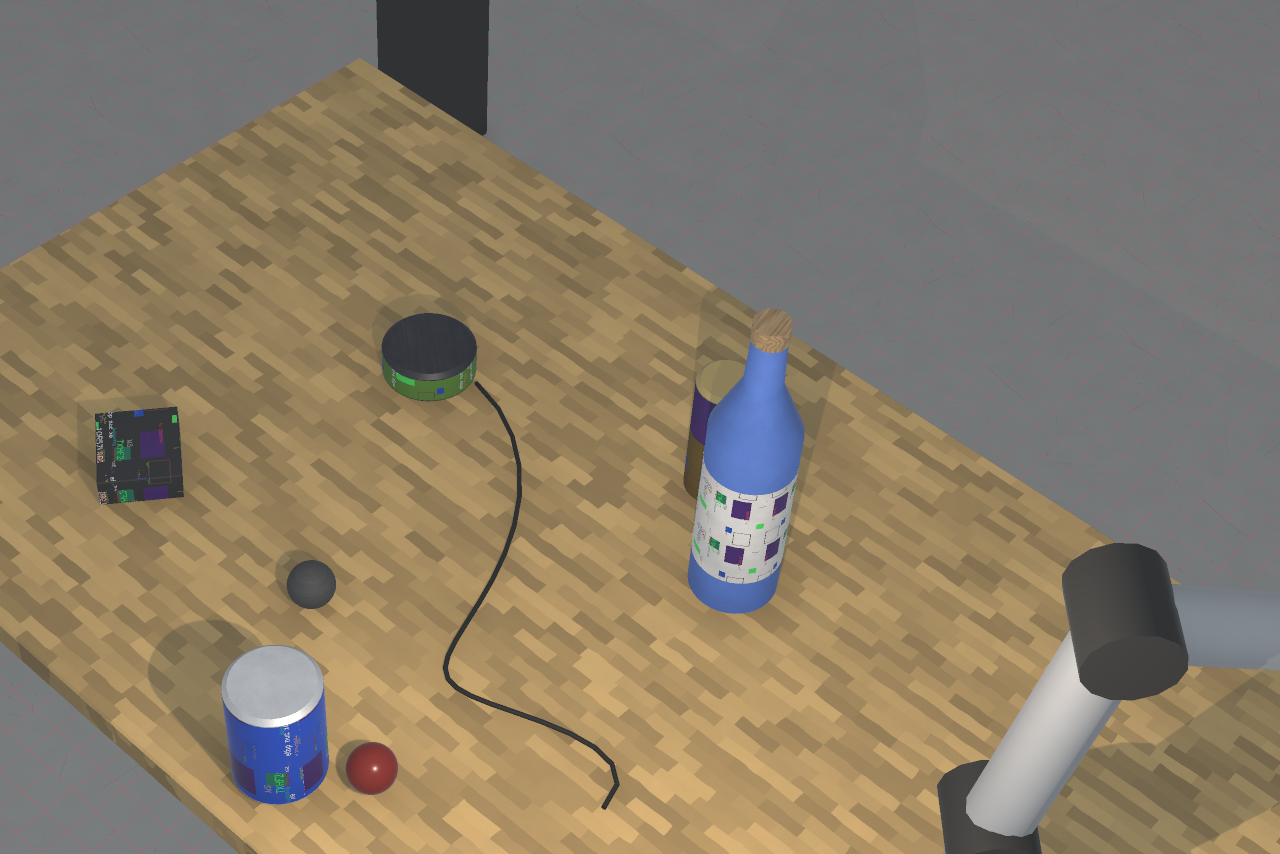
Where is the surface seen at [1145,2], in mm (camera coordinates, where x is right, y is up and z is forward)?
(877, 737, 3719)

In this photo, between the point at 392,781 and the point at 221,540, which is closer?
the point at 392,781

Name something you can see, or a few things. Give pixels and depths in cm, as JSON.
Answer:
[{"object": "can", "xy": [276, 724], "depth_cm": 154.4}, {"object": "box", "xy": [138, 455], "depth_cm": 181.3}]

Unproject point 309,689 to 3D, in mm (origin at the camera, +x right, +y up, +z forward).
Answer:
(-241, -191, 1563)

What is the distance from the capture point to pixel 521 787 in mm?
1647

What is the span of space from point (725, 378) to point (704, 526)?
0.132 m

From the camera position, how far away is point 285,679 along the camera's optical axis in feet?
5.142

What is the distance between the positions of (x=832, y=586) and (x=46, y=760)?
1153 mm

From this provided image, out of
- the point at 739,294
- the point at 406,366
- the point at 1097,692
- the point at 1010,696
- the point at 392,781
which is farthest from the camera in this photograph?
the point at 739,294

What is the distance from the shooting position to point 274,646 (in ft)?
5.206

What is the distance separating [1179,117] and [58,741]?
6.702ft

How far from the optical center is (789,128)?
134.56 inches

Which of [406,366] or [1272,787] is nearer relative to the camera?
[1272,787]

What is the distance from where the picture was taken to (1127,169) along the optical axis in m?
3.406

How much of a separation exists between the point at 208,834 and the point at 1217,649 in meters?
1.500

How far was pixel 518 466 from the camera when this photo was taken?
186.6 centimetres

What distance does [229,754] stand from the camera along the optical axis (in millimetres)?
1613

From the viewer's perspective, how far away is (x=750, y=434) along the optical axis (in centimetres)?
163.1
